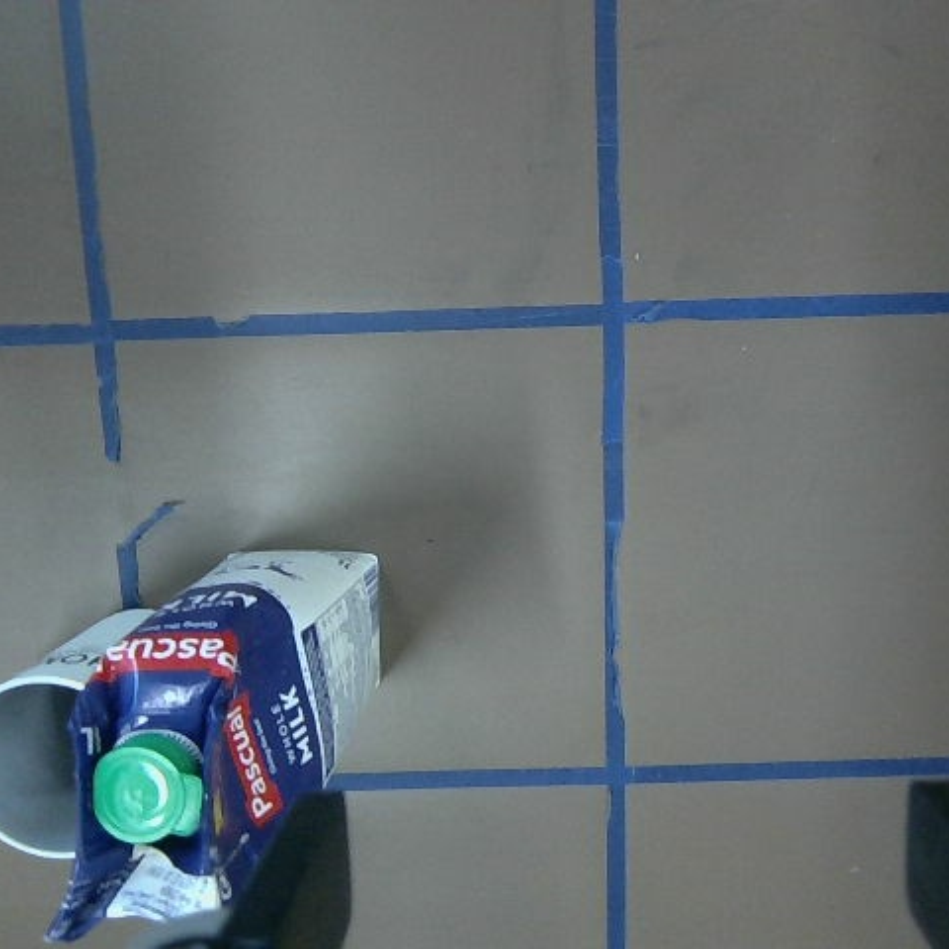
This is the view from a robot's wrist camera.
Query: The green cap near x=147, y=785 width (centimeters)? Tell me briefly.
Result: The green cap near x=147, y=785 measures 3.2 cm across.
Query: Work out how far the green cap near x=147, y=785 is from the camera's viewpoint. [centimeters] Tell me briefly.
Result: From where the picture was taken, the green cap near x=147, y=785 is about 27.3 cm away.
